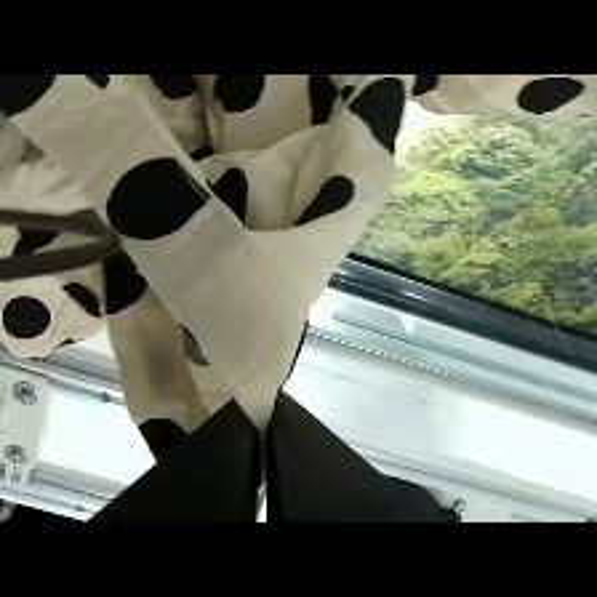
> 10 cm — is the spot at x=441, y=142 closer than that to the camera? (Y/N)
N
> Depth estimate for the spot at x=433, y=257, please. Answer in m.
Roughly 0.388 m from the viewpoint.
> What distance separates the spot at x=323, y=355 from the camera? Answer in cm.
Somewhere near 43.2 cm.
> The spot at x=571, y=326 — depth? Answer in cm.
Roughly 40.8 cm.
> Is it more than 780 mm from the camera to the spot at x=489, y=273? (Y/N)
N
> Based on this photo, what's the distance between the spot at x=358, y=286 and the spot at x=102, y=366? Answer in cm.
Just about 19.6 cm.
